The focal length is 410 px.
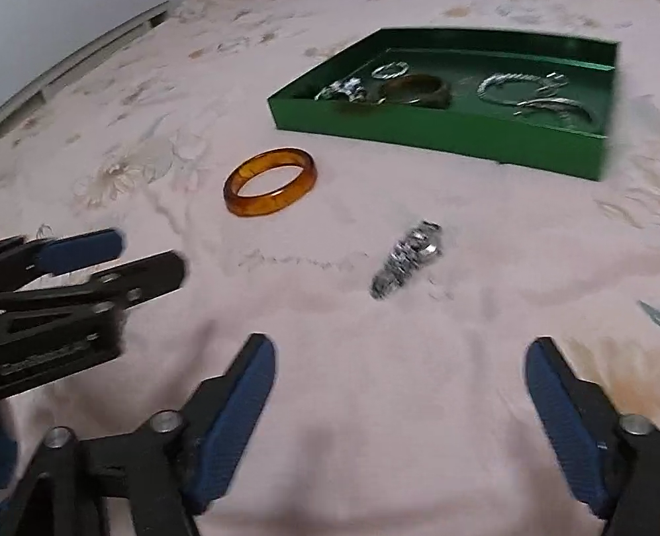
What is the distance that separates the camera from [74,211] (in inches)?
15.56

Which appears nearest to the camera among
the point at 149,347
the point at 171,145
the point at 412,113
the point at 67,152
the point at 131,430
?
the point at 131,430

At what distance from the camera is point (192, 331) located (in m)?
0.233

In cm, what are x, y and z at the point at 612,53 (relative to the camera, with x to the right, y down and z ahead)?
(28.4, -22.0, 30.3)

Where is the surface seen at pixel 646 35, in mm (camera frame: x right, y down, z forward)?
(433, -325, 373)

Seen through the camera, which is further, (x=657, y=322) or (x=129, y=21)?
(x=129, y=21)

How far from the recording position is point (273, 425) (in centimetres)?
18.0

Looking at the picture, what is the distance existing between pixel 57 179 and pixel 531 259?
61.0 cm

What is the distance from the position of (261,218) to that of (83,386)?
0.174 metres

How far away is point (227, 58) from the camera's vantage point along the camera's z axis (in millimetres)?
658

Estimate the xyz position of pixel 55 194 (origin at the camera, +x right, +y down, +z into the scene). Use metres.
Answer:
(-0.378, -0.087, 0.457)

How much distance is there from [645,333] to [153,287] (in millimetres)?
225

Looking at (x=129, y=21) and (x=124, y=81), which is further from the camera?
(x=129, y=21)

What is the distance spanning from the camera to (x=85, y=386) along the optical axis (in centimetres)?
22.5

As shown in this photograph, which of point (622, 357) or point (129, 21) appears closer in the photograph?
point (622, 357)

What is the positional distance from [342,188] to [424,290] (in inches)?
4.40

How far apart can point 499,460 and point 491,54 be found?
43.1cm

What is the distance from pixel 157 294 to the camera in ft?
0.586

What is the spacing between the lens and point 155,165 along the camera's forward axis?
0.404 metres

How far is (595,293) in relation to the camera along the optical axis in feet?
0.556

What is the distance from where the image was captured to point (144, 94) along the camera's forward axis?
0.665 m

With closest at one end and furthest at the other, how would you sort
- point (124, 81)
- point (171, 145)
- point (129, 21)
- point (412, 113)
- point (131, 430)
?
point (131, 430)
point (412, 113)
point (171, 145)
point (124, 81)
point (129, 21)

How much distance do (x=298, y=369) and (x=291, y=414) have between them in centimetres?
2.4
